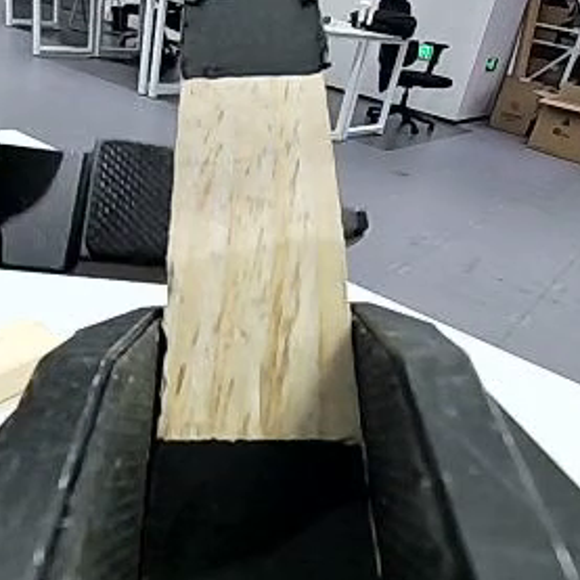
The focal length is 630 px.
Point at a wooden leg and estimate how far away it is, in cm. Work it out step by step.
Position in the image: (258, 243)
Edge pixels: (168, 258), (344, 258)
Size in pixels = 344 - 168 = 176 px
True size ~ 2.7 cm
Distance from the camera = focal length * true size / size in pixels = 630 * 2.7 / 176 = 9.7 cm
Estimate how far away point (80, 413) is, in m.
0.064
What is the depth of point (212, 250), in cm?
9.8
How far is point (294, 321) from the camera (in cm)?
9.2
